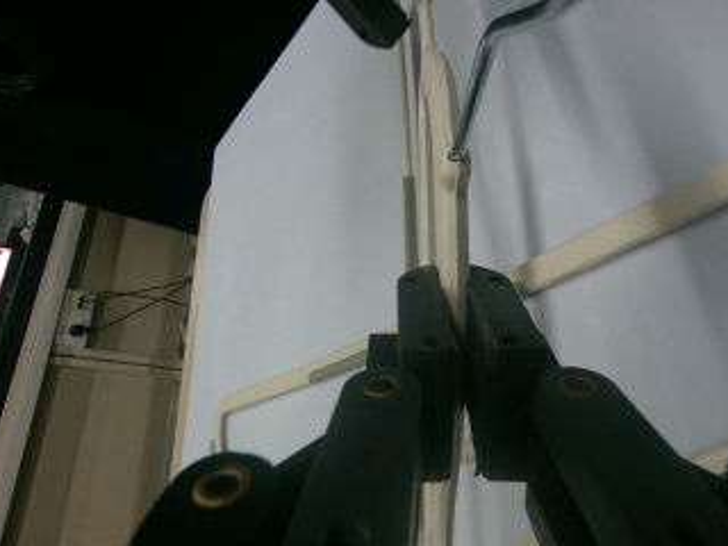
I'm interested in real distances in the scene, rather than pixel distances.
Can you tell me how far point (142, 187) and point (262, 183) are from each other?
3.189 feet

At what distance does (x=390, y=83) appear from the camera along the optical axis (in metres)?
0.301

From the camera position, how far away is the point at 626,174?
0.156m

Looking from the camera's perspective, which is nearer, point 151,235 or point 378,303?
point 378,303

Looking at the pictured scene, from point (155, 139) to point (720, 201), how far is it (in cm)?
130.6

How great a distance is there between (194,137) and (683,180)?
1284mm

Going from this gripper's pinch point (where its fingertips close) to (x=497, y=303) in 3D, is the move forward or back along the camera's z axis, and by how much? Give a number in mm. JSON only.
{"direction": "back", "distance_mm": 21}

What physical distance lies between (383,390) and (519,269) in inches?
4.84

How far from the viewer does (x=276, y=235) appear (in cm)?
38.5

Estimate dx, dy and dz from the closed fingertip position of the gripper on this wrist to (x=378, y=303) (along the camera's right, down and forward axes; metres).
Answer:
(-0.013, 0.009, 0.143)

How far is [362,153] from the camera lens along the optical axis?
0.306m

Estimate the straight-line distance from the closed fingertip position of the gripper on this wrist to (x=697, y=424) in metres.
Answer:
0.076

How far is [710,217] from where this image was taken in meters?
0.131

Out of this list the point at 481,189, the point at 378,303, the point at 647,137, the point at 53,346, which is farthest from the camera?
the point at 53,346

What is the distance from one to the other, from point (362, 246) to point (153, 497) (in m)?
1.493

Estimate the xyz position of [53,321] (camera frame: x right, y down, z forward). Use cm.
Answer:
(-84.3, 13.3, 141.6)

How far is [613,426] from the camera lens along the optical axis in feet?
0.196

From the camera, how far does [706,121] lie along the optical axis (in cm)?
13.8

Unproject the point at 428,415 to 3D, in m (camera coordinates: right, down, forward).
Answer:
(0.011, 0.023, 0.080)

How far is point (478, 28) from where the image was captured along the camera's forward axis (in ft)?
0.789

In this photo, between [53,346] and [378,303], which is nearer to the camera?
[378,303]

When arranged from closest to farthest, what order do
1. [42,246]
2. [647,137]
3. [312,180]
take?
[647,137]
[312,180]
[42,246]

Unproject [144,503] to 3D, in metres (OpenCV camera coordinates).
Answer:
(-0.621, 0.659, 1.456)

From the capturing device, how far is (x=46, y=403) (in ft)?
4.538

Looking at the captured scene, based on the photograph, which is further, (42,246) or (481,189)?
(42,246)

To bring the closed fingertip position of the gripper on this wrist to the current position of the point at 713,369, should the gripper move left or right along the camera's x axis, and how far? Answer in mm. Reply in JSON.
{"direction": "right", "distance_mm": 72}
